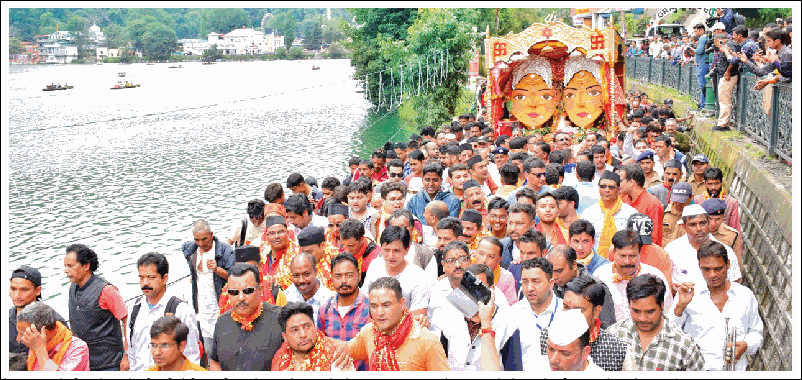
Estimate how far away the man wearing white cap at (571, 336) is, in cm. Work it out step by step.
Opposite edges: (574, 309), (574, 371)
Actual span ≈ 27.0 cm
Span in the image = 371 − 309 = 62 px
Focal length ≈ 790 px
Distance = focal length × actual span ÷ span in the image = 790 × 27.0 ÷ 62 = 344.0 cm
